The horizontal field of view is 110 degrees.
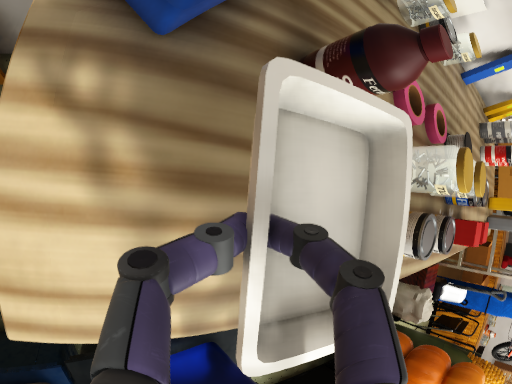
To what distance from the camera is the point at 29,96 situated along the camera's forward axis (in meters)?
0.152

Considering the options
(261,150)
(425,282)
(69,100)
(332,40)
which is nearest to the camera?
(261,150)

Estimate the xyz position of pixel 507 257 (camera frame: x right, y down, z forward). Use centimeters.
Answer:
(319.9, 83.3, 224.0)

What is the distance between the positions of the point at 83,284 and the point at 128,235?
6.1 cm

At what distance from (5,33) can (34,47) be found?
979 mm

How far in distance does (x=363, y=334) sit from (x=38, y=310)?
0.248 m

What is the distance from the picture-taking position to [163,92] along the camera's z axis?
0.699 ft

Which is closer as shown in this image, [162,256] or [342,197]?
[162,256]

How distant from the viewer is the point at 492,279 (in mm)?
2313

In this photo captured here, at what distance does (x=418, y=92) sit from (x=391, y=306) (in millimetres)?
415

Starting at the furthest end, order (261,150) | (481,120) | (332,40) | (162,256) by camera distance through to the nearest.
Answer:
(481,120) > (332,40) > (261,150) > (162,256)

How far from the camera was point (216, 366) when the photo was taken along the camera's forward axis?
0.607 m

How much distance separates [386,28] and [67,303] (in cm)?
36.6

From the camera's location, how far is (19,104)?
147 mm

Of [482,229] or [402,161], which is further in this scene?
[482,229]

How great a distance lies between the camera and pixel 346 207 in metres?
0.185

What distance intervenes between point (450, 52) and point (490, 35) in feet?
2.355

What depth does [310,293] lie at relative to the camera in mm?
174

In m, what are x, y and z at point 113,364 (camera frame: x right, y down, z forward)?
(-0.032, 0.039, 0.046)

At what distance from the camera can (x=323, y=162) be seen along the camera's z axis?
173 millimetres

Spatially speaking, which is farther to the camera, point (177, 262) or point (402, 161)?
point (402, 161)

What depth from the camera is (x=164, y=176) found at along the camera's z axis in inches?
8.63

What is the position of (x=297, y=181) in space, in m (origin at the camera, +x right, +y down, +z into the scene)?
(0.026, -0.007, 0.163)
